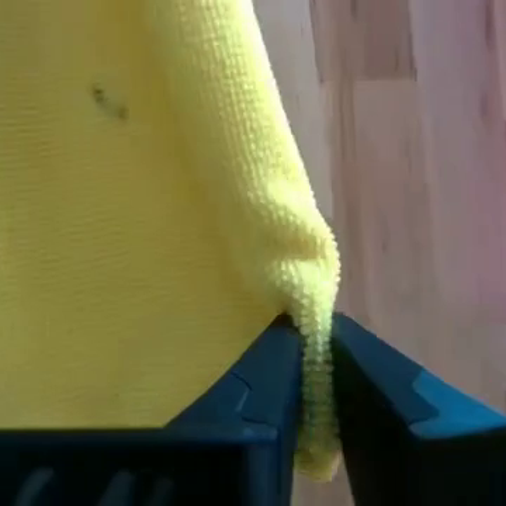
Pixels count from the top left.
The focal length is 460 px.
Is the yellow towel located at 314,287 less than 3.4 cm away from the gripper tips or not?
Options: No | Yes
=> Yes
